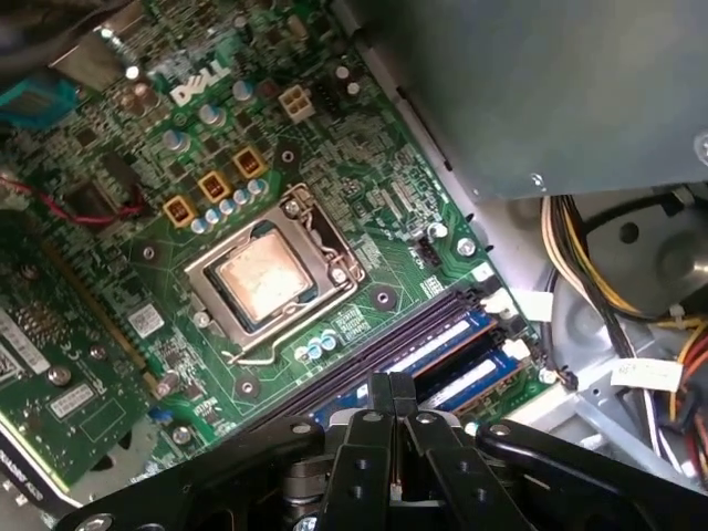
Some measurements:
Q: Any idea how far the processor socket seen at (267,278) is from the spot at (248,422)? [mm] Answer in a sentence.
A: From the processor socket seen at (267,278) to the spot at (248,422) it is 68 mm.
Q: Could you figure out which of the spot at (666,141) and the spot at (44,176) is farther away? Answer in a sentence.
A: Of the spot at (666,141) and the spot at (44,176), the more distant from the viewpoint is the spot at (44,176).
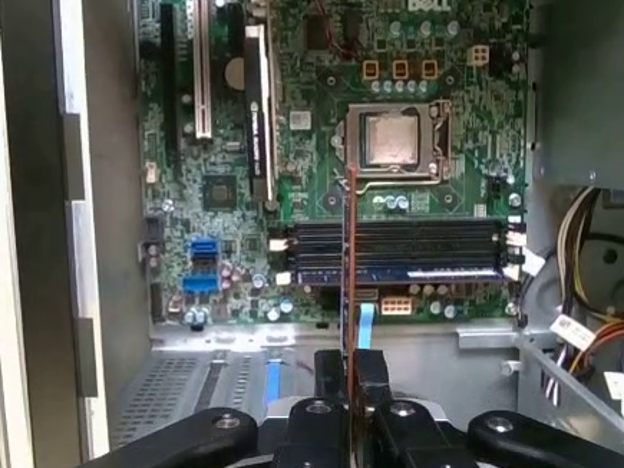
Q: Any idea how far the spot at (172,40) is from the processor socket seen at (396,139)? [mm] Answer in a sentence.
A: From the spot at (172,40) to the processor socket seen at (396,139) it is 151 mm.
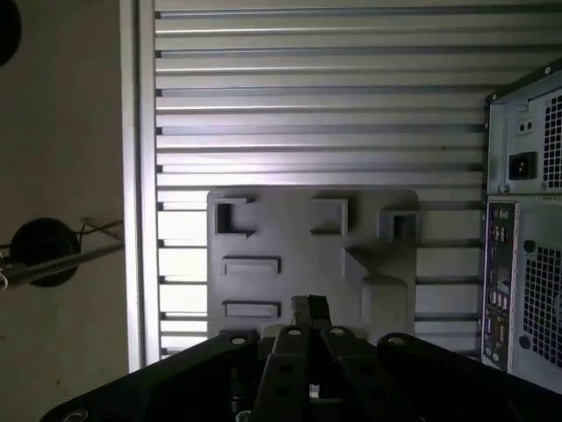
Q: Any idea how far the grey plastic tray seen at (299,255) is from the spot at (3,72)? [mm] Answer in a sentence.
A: From the grey plastic tray seen at (299,255) to the spot at (3,72) it is 1347 mm.
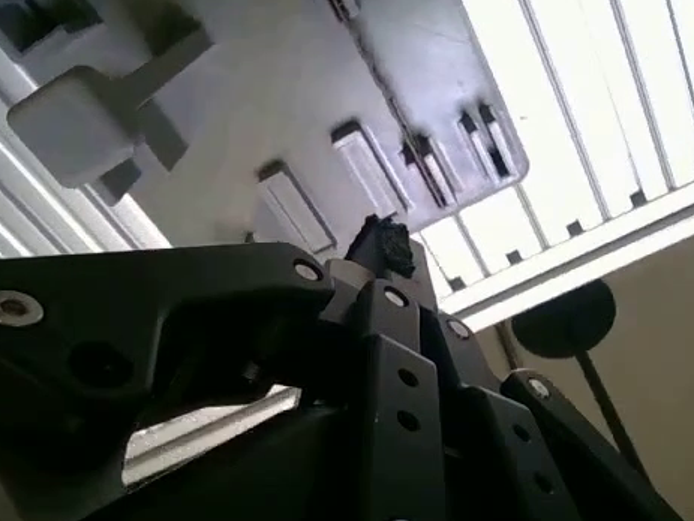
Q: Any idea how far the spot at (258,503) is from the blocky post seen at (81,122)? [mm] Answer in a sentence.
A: From the spot at (258,503) to the blocky post seen at (81,122) it is 149 mm.
